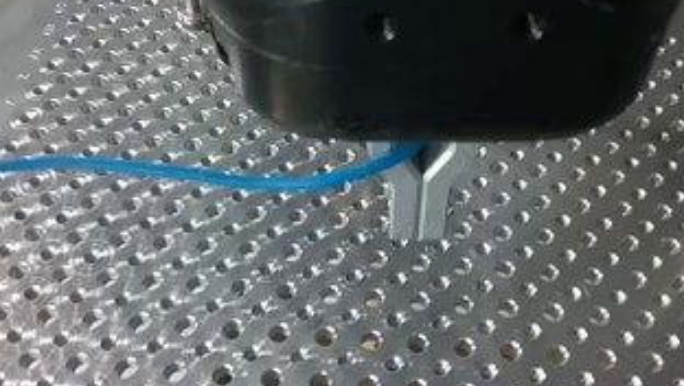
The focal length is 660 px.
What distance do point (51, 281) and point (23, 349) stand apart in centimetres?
3.2

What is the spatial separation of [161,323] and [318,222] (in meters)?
0.085

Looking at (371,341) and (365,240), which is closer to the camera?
(371,341)

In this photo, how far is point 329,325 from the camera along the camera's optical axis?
291mm

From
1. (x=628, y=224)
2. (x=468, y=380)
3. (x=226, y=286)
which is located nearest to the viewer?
(x=468, y=380)

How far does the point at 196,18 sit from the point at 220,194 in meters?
0.129

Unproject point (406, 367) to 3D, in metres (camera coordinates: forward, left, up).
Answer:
(0.280, -0.027, -0.073)

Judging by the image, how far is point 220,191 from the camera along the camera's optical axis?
33.2cm

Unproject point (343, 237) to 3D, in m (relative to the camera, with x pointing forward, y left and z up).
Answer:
(0.317, -0.001, -0.021)

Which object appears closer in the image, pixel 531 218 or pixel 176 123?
pixel 531 218

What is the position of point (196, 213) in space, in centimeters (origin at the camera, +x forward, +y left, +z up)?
(32.5, 7.0, -1.0)

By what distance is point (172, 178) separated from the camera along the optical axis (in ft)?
1.100

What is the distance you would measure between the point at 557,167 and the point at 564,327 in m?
0.090

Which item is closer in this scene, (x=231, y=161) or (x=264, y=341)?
(x=264, y=341)

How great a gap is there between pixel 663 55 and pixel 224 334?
300 millimetres

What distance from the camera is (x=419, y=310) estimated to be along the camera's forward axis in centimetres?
29.6

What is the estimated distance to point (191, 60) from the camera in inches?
15.26

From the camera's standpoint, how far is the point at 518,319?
293mm

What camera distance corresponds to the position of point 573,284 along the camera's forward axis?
0.304 metres

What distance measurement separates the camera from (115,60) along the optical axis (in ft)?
1.267

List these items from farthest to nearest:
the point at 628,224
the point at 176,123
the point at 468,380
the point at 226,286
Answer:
the point at 176,123
the point at 628,224
the point at 226,286
the point at 468,380

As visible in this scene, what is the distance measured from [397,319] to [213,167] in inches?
4.82

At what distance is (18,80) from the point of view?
377 millimetres
